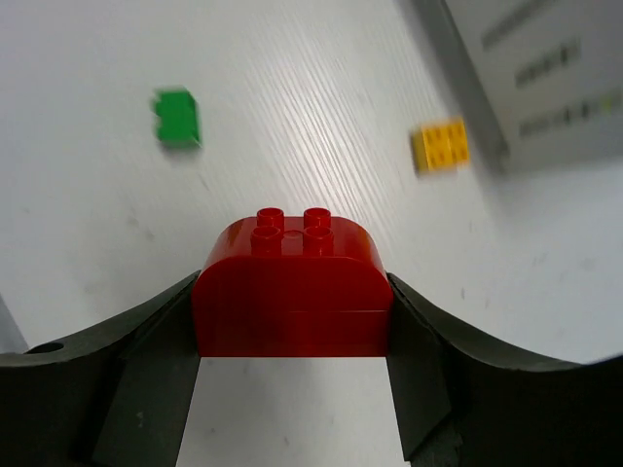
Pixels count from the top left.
Suppose the red lego located at x=288, y=286 is centered in the frame; which way should the camera turn to center the small green brick located at x=173, y=104 instead, left or right?
[A] right
[B] left
B
Does nudging the small green brick located at x=173, y=104 toward the left edge of the picture mean closing in on the red lego located at x=288, y=286 sideways?
[A] no
[B] yes
A
If someone said the small green brick located at x=173, y=104 is farther from the camera than the red lego located at x=288, y=286, would they be wrong or right?
[A] right
[B] wrong
A
